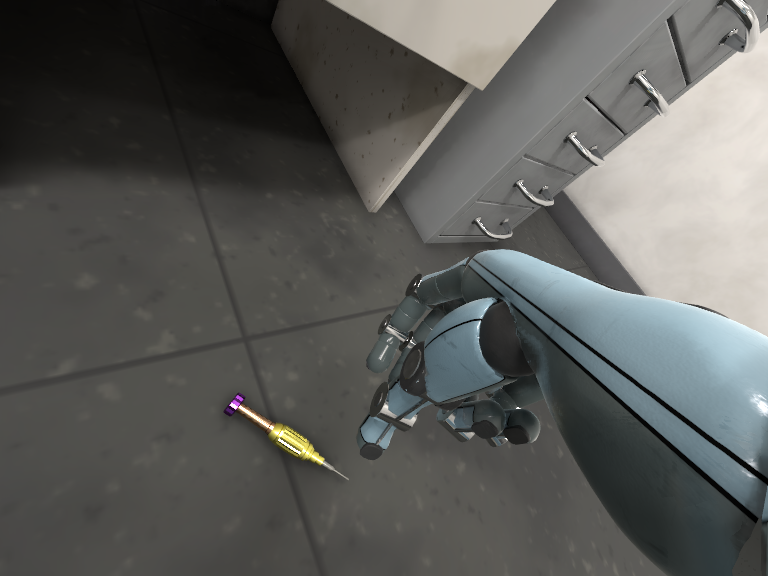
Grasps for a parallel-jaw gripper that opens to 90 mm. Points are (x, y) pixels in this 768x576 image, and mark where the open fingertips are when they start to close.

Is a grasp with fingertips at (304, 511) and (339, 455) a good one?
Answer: No

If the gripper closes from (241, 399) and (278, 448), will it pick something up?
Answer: No

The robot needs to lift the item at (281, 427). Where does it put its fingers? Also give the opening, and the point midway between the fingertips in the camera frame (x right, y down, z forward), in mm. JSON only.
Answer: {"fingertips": [[276, 464], [299, 423]], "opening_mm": 40, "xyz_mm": [-86, 140, 298]}

